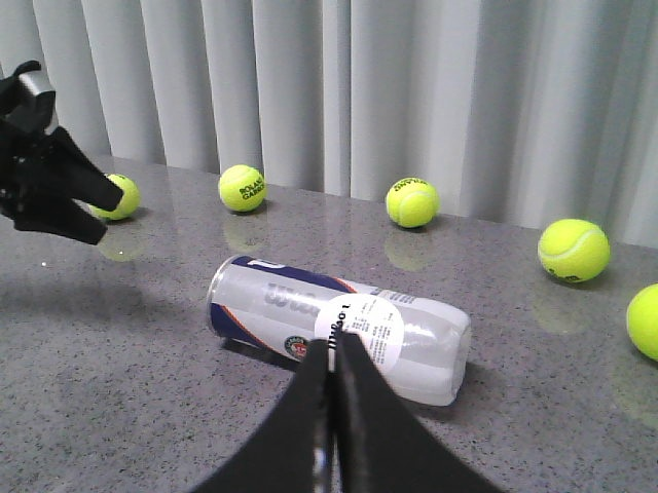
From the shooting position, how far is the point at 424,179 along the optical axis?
0.747m

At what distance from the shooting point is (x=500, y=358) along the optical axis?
433 mm

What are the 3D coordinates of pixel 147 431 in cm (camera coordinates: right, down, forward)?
(-12.8, 14.2, 36.7)

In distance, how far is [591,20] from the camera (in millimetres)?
571

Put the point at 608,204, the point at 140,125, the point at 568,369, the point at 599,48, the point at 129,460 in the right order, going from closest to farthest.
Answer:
the point at 129,460
the point at 568,369
the point at 599,48
the point at 608,204
the point at 140,125

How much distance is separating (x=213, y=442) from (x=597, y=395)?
290mm

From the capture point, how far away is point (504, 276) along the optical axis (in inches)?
22.15

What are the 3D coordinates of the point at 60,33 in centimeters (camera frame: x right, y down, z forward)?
(-51.2, -38.8, 98.4)

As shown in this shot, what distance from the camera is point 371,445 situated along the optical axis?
0.235 ft

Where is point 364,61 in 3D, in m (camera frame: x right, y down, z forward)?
(0.053, -0.238, 0.696)

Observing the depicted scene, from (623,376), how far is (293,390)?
415 mm

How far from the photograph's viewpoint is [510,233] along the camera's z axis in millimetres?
664

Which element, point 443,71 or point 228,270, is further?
point 443,71

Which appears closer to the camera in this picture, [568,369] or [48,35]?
[568,369]

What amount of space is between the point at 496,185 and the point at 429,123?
0.128 metres

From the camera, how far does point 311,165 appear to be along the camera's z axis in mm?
829

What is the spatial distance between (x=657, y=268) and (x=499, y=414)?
329 millimetres

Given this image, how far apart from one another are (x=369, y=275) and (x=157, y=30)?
58.5cm

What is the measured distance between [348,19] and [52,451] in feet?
1.968

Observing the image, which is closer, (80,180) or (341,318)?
(341,318)

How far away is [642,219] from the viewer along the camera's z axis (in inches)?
24.72

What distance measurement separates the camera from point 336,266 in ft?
1.938

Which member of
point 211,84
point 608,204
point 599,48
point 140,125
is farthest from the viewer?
point 140,125
